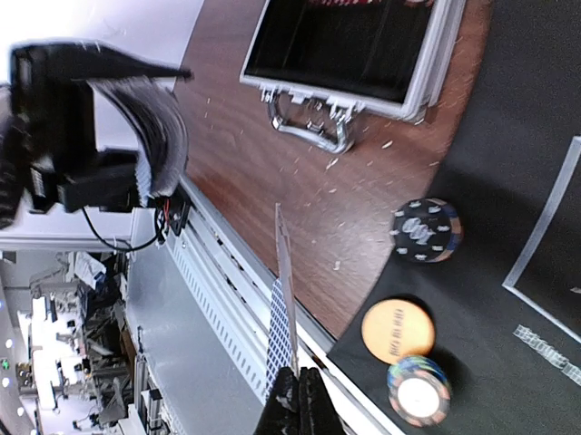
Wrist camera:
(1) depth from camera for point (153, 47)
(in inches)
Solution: 21.2 in.
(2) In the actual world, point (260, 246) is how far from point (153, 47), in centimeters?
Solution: 51.5 cm.
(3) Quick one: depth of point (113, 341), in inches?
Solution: 120.2 in.
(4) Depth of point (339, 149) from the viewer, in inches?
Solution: 9.1 in.
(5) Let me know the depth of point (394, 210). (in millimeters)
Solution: 208 mm.
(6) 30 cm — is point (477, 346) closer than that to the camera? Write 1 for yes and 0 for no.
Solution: 1
